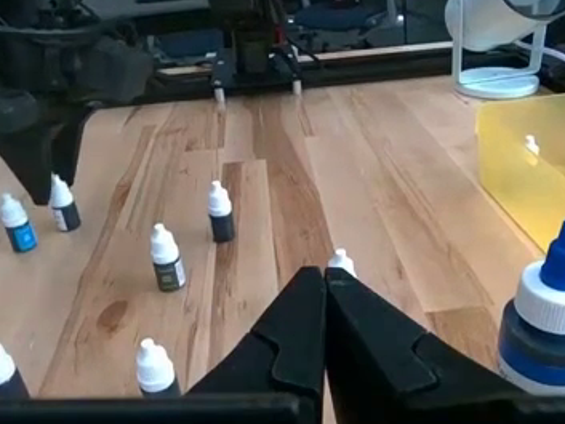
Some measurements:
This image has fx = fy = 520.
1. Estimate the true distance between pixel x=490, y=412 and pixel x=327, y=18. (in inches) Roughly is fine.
107 in
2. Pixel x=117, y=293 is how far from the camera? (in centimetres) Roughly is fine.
36 cm
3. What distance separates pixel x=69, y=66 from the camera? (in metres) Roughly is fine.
0.37 m
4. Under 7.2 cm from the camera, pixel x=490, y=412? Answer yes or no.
yes
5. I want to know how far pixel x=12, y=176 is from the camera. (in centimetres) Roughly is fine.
55 cm
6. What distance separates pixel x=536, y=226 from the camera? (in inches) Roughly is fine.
14 in
